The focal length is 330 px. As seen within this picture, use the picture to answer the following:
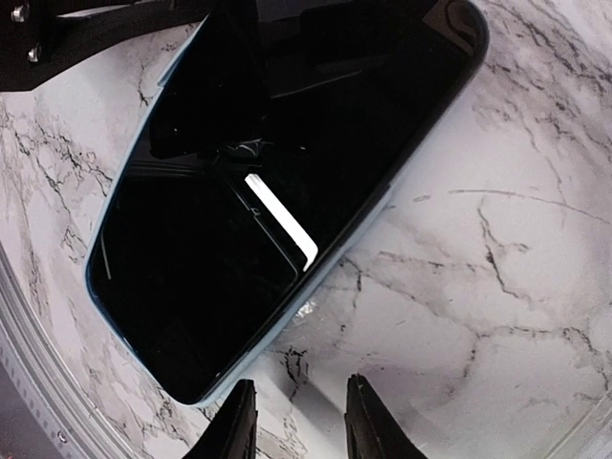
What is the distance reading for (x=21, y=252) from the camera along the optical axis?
6.01 inches

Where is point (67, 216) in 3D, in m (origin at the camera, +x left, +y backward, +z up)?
(0.110, -0.131, 0.005)

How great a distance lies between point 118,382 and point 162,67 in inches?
5.64

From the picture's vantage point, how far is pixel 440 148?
8.2cm

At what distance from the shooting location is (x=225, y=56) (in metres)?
0.079

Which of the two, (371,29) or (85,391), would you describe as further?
(85,391)

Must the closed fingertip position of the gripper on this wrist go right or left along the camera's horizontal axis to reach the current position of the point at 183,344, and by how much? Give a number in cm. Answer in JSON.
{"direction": "left", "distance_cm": 3.8}

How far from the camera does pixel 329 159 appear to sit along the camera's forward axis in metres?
0.071

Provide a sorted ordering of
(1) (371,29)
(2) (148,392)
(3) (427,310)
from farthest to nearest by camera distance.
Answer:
(2) (148,392), (3) (427,310), (1) (371,29)

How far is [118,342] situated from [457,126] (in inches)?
6.13

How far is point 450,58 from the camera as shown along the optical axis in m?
0.061

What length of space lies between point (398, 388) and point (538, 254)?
0.058 metres

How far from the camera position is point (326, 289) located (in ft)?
0.314

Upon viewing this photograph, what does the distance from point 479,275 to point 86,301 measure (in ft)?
0.529

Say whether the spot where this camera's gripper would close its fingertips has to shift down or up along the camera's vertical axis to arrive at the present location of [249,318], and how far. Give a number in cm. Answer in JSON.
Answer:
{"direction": "up", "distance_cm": 2.8}

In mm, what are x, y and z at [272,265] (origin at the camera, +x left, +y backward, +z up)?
(6, -79, -9)

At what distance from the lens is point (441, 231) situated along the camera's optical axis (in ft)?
0.277

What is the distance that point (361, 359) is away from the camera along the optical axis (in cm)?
9.5

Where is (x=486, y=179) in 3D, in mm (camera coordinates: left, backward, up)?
(-51, -79, 13)

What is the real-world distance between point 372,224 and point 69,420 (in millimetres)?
234

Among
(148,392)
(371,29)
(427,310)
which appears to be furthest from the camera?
(148,392)

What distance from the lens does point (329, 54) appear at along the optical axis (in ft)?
0.226

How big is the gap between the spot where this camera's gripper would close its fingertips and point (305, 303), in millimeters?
29

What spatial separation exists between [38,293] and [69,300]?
37mm

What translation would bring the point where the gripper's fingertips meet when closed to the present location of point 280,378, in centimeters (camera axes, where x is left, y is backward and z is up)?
(0.7, -1.0, 0.1)

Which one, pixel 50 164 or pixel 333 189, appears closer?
pixel 333 189
